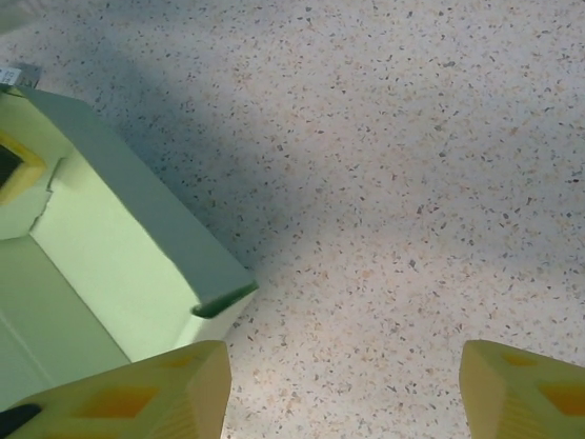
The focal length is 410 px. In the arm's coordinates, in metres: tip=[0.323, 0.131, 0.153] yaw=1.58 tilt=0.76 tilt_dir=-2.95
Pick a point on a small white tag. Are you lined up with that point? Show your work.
Small white tag: at (15, 72)
Going straight down, the gripper lands at: (388, 340)
Gap right in the image ~ -0.281 m
Gap up in the image ~ 0.199 m
Image right, in the arm's axes = (cos(yaw), sin(yaw)) = (cos(1.58), sin(1.58)) = (-0.009, 1.000)
Image up, in the arm's axes = (-sin(yaw), cos(yaw)) = (-1.000, -0.009)
Move = gap right * image right + gap up * image up = -0.281 * (-0.009, 1.000) + 0.199 * (-1.000, -0.009) = (-0.196, -0.283) m
Goal = tip + move = (0.323, 0.131) + (-0.196, -0.283) = (0.127, -0.152) m
Length of the move = sqrt((-0.196)**2 + (-0.283)**2) = 0.344 m
Lined up (within 0.02 m)? 0.344 >= 0.02, so no
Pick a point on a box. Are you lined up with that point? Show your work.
Box: at (116, 279)
Going straight down, the gripper lands at: (388, 340)
Gap right in the image ~ -0.154 m
Gap up in the image ~ 0.033 m
Image right, in the arm's axes = (cos(yaw), sin(yaw)) = (cos(1.58), sin(1.58)) = (-0.009, 1.000)
Image up, in the arm's axes = (-sin(yaw), cos(yaw)) = (-1.000, -0.009)
Move = gap right * image right + gap up * image up = -0.154 * (-0.009, 1.000) + 0.033 * (-1.000, -0.009) = (-0.032, -0.154) m
Goal = tip + move = (0.323, 0.131) + (-0.032, -0.154) = (0.291, -0.023) m
Length of the move = sqrt((-0.032)**2 + (-0.154)**2) = 0.157 m
Lined up (within 0.02 m)? 0.157 >= 0.02, so no
